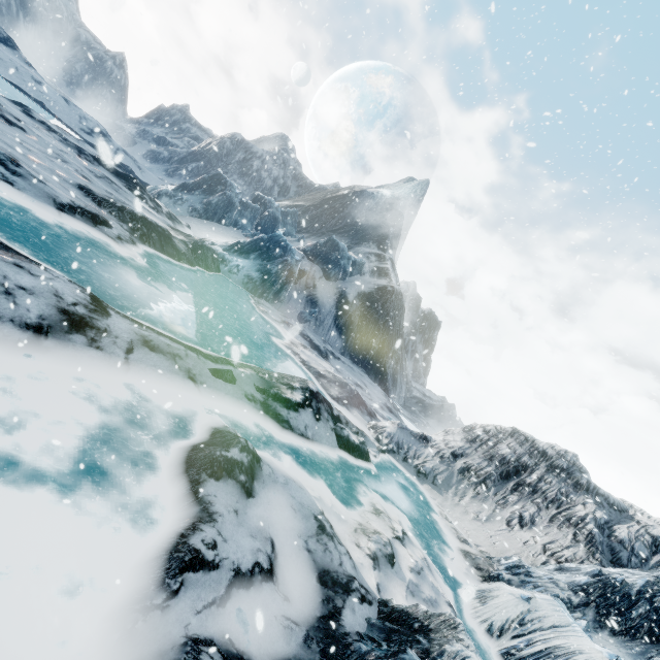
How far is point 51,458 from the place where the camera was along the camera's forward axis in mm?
3902

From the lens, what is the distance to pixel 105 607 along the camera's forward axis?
3.04 m

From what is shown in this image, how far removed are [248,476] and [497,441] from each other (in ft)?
48.2

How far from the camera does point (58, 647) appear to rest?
266cm

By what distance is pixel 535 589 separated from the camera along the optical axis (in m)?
9.38

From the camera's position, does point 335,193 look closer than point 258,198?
No

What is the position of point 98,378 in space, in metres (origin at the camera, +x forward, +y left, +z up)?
(5.46, 3.83, -0.81)

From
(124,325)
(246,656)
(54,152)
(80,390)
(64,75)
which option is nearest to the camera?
(246,656)

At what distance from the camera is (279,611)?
159 inches

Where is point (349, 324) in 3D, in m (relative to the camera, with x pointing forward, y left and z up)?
(35.66, -2.06, 0.61)

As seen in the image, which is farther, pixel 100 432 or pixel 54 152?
pixel 54 152

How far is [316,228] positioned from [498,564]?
157 feet

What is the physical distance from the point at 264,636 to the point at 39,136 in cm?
2565

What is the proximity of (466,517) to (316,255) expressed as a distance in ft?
101

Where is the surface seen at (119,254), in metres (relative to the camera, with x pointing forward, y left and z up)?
(11.95, 7.64, 2.75)

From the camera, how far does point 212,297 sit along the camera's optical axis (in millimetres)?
17953

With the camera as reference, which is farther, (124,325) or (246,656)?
(124,325)

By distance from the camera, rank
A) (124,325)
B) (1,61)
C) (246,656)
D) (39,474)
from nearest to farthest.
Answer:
(246,656), (39,474), (124,325), (1,61)

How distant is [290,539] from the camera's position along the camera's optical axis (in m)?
5.22

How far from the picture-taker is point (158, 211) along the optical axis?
26.0 meters

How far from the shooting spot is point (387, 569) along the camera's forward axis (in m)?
6.26

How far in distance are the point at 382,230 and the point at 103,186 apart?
40.3m

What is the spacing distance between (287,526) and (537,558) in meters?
11.6
